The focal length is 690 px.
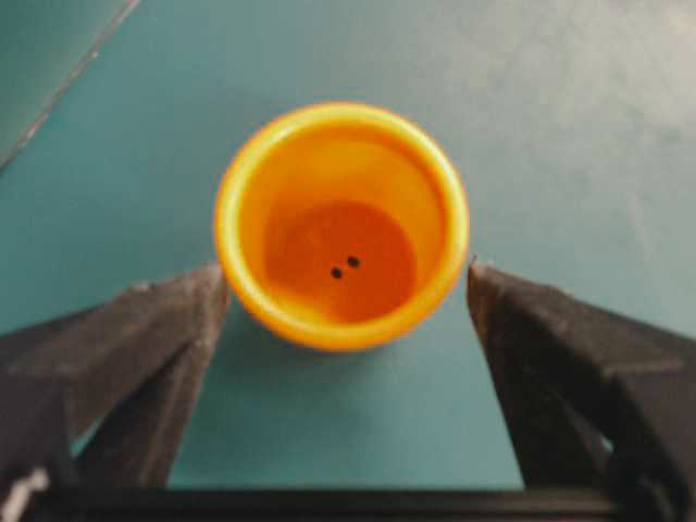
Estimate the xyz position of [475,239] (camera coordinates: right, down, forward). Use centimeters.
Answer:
(4.2, -0.5, 20.6)

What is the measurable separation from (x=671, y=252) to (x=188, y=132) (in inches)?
5.94

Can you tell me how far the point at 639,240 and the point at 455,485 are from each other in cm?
9.0

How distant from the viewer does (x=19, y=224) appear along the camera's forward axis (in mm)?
210

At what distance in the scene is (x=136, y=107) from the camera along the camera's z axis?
221mm

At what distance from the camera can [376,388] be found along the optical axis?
0.193 m

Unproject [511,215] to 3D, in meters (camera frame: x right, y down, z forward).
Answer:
(0.053, -0.012, 0.208)

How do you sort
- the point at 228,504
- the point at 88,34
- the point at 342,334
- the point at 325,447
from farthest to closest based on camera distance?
the point at 88,34 > the point at 325,447 > the point at 342,334 > the point at 228,504

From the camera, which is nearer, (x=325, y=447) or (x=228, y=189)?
(x=228, y=189)

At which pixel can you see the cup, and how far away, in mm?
(343, 223), 182 mm

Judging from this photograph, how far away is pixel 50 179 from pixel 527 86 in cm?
15.3

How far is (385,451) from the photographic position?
0.188m

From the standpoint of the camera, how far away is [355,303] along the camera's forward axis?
0.177m

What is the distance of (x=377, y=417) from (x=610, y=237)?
0.286 ft

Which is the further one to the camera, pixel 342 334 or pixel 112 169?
pixel 112 169

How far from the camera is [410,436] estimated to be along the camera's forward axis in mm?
189

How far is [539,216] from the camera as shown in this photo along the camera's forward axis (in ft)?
0.682

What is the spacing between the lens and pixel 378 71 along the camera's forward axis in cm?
22.4
